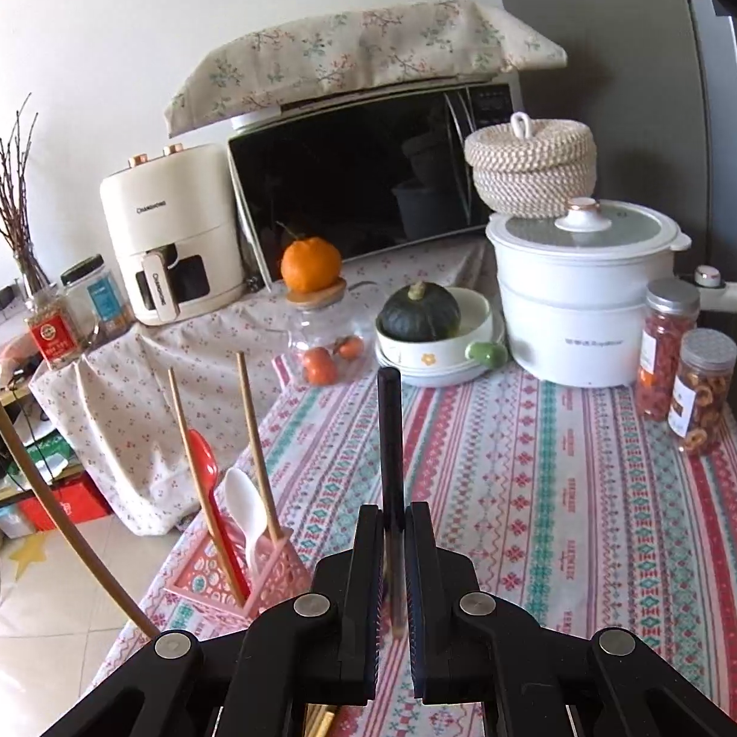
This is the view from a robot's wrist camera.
**If an object at the centre and the basket seen at <528, 165> were listed from right to left, would the basket seen at <528, 165> be listed before or after the centre object?**
before

**Would a hand coming straight in from the right edge of the frame pass the dark squash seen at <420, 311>'s horizontal position before reaching the white cooker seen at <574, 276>'s?**
no

**Would the NumPy slice img[:, img.shape[1] // 2:] include the white cooker?**
yes

**The basket seen at <528, 165> would fall on which page of a book spread, right or left, if the image is printed as-is?**
right

